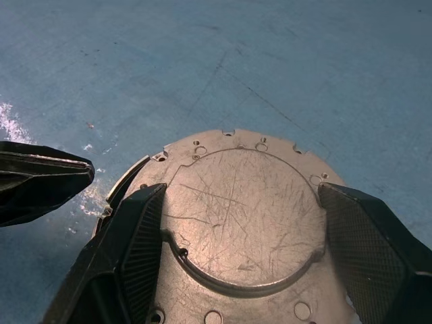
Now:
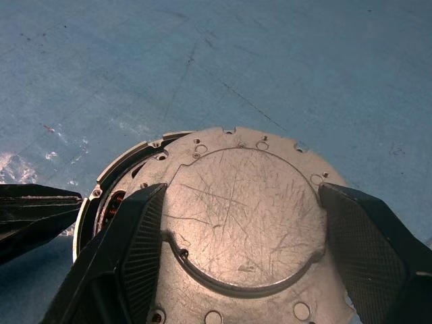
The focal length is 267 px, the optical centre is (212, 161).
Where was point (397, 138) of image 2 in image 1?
out of view
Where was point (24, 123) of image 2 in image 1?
[72, 120]
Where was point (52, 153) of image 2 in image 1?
[89, 145]
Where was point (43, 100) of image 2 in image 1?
[89, 102]
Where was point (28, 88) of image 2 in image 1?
[79, 93]
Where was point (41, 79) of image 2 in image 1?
[90, 86]
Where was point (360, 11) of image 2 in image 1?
[410, 11]
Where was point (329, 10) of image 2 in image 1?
[371, 13]
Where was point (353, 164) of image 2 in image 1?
[379, 168]
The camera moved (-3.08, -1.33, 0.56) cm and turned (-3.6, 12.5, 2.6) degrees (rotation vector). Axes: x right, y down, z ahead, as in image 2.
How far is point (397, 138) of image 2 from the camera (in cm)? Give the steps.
Same point in image 1: out of view, so can't triangulate
Estimated depth ≈ 20.9 cm
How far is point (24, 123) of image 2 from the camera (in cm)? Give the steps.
Same point in image 1: (72, 120)
Lens distortion: small
With the camera's turn undone = (72, 120) rotated by (3.6, -12.5, -2.6) degrees = (-18, 104)
Shift in x = -18 - 24 = -42 px
Pixels from centre = -18 - 212 = -230 px
Depth = (focal length · move right - pixels from centre · move ahead) / shift = (267 · (-3.08) - (-230) · 0.56) / (-42) = (-822.36 - (-128.8)) / (-42) = -693.56 / (-42) = 16.5 cm
